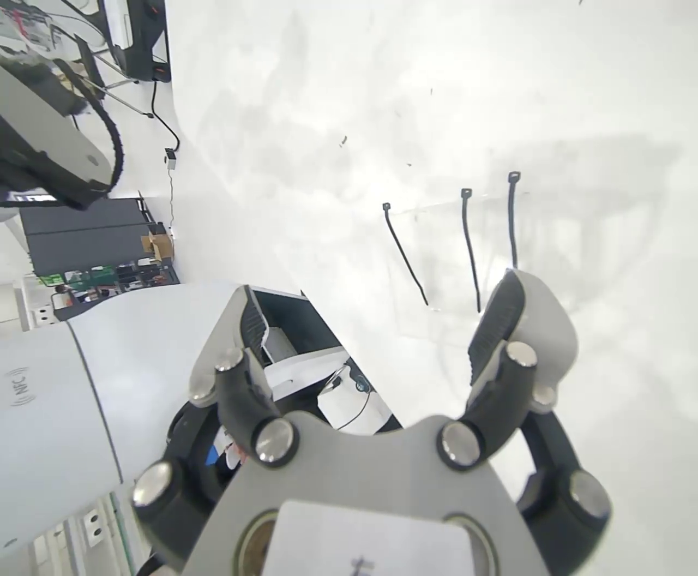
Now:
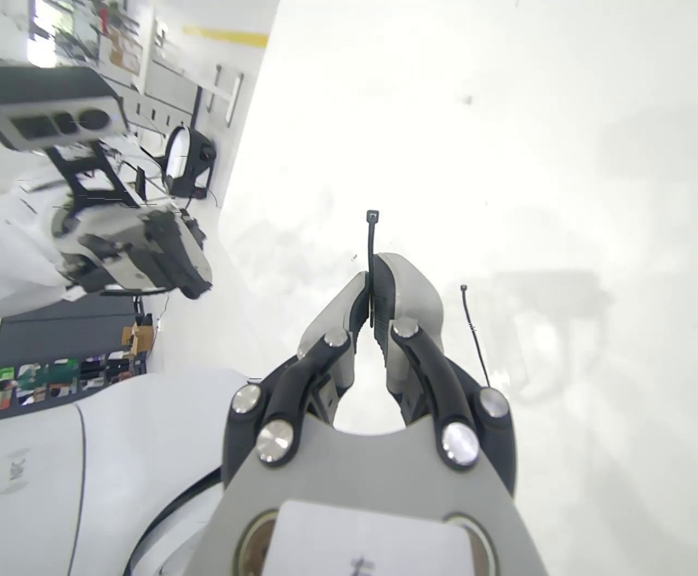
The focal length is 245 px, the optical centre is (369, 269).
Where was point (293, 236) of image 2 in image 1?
[262, 114]
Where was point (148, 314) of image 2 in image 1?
[159, 223]
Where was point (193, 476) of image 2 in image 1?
hidden
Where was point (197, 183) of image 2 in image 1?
[155, 57]
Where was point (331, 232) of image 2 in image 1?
[309, 101]
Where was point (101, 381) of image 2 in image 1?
[140, 283]
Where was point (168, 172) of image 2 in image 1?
[114, 41]
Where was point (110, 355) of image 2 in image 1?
[138, 262]
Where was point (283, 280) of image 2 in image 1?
[262, 180]
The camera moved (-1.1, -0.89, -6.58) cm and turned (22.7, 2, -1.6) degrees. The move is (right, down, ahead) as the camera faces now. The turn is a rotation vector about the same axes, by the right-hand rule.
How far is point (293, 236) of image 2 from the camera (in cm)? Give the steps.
Match in image 1: (262, 114)
Lens distortion: small
With the camera's turn undone = (262, 114) rotated by (-22.7, -2, 1.6) degrees = (271, 224)
Disparity in x = 271 - 293 = -22 px
Pixels from centre = 271 - 369 = -98 px
Depth = (focal length * move right - pixels from centre * move ahead) / disparity = (245 * (-1.1) - (-98) * (-6.58)) / (-22) = (-269.5 - 644.84) / (-22) = -914.34 / (-22) = 41.6 cm
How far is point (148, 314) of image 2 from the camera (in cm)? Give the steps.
Match in image 1: (159, 223)
Lens distortion: small
With the camera's turn undone = (159, 223) rotated by (-22.7, -2, 1.6) degrees = (144, 315)
Disparity in x = 144 - 148 = -4 px, too small to triangulate
Depth ~ 392.9 cm
